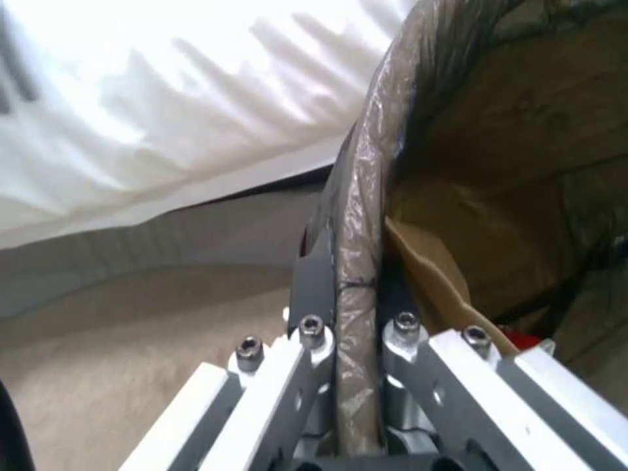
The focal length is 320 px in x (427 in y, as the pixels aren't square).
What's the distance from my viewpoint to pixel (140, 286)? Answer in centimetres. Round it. 81 centimetres, roughly.
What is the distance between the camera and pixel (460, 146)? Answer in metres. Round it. I'd estimate 0.20 metres.
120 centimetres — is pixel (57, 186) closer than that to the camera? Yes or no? Yes
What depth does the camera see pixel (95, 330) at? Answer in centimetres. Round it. I'd estimate 75 centimetres.
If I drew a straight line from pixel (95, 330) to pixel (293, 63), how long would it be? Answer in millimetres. ~671 millimetres
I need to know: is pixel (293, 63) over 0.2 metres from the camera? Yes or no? Yes
